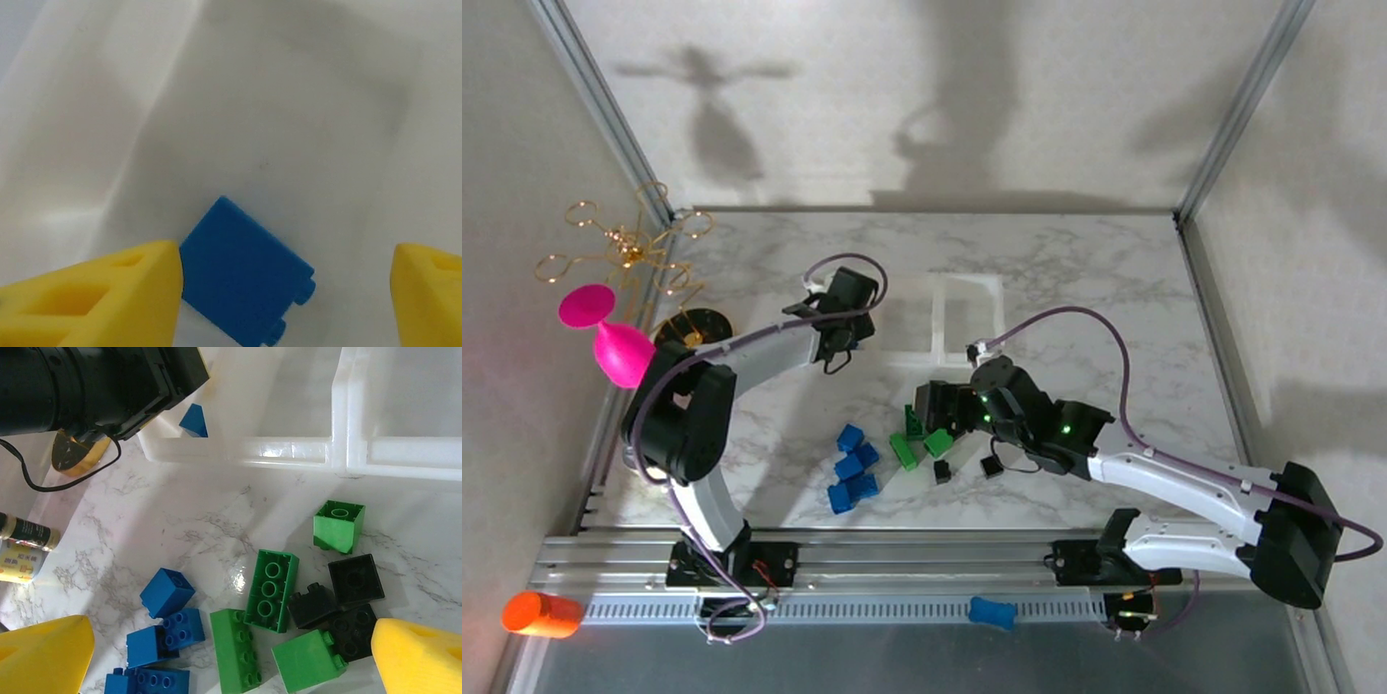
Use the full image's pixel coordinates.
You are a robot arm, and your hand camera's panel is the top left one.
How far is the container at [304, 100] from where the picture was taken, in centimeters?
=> Approximately 16.9 cm.
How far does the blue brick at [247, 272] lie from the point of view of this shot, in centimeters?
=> Approximately 12.4 cm.
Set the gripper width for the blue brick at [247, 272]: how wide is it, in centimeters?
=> Approximately 3.9 cm.
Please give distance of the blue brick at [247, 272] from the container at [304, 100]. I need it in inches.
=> Approximately 3.0 in.
